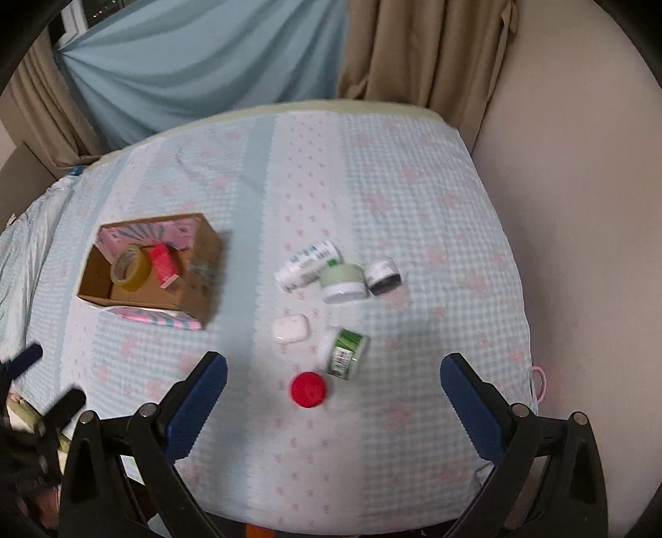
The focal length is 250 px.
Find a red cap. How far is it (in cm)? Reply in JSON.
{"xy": [308, 389], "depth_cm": 31.2}
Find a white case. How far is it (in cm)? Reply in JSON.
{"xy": [291, 328], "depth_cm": 37.4}
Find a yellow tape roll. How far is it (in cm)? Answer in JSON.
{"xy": [131, 268], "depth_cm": 42.4}
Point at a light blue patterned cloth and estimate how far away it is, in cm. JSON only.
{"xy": [414, 207], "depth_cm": 46.6}
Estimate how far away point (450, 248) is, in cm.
43.0
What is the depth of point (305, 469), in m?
0.29
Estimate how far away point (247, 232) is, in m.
0.45
